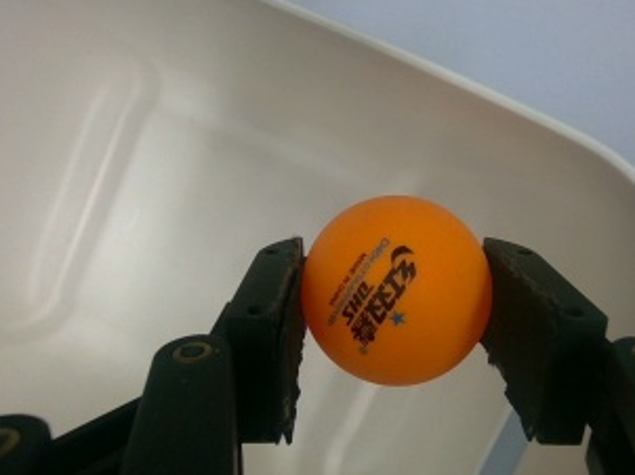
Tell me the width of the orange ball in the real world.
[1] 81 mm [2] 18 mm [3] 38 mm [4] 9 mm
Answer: 3
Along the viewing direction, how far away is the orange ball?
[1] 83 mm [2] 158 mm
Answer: 1
